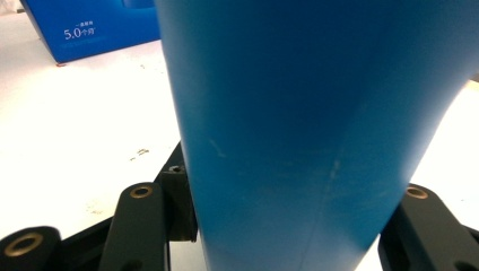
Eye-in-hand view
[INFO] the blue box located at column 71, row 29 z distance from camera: 11 inches
